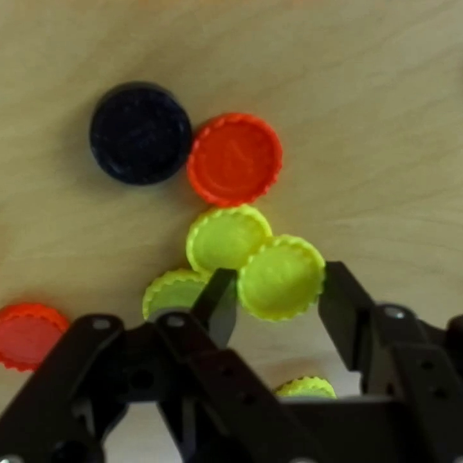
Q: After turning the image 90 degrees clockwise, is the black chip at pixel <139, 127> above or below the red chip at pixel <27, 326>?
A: below
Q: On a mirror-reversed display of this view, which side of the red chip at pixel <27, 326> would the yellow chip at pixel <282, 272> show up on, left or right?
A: left
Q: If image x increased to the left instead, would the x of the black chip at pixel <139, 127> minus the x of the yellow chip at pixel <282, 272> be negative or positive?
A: positive
